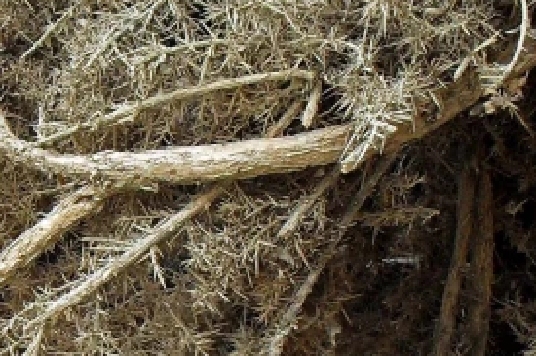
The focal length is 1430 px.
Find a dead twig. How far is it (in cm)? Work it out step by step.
Position in the image: (176, 98)
Edge pixels: (38, 141), (312, 72)
Apparent size = √((312 − 38)² + (141 − 72)²) = 283 px
True size ≈ 23.1 cm
Distance from the camera = focal length × true size / apparent size = 1430 × 23.1 / 283 = 116.7 cm
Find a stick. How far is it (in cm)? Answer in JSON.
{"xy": [246, 148], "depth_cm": 116.6}
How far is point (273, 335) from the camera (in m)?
1.25
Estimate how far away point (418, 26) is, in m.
1.13
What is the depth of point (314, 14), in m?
1.16
